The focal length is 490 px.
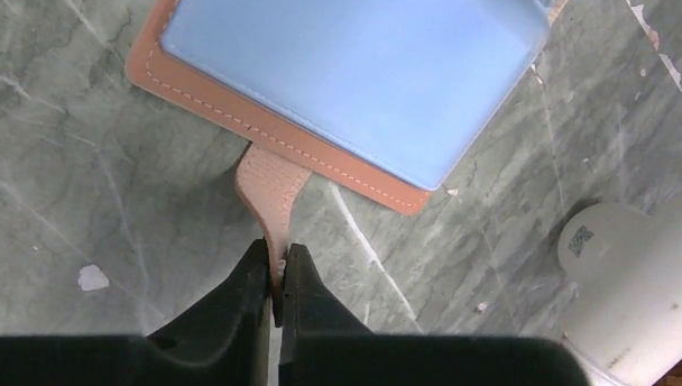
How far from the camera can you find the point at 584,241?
0.198m

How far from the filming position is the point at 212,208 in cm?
14.7

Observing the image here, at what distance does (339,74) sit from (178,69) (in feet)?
0.140

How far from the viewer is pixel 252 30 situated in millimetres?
119

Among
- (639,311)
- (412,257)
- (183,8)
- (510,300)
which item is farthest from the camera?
(510,300)

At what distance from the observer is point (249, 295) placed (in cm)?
9.7

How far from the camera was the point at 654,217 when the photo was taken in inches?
6.71

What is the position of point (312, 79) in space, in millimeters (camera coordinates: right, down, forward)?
(-8, -31, 131)

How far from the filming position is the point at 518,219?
201mm

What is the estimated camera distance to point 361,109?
0.142 metres

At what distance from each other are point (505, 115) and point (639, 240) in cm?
6.0

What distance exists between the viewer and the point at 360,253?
0.179 meters

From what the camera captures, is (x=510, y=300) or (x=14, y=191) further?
(x=510, y=300)

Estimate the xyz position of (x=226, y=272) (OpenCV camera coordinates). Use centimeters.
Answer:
(-3.9, 2.7, 16.1)

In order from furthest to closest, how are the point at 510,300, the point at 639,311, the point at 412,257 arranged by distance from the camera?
the point at 510,300
the point at 412,257
the point at 639,311

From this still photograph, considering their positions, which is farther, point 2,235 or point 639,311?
point 639,311

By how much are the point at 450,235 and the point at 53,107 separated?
0.142 metres

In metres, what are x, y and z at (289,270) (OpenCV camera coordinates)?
(-0.012, 0.018, 0.114)

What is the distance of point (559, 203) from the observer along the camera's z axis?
20.5 centimetres

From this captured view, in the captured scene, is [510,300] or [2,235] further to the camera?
[510,300]

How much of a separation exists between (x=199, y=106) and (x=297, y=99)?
0.027m

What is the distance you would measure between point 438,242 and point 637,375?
7.6 cm

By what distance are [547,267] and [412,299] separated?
6.8cm
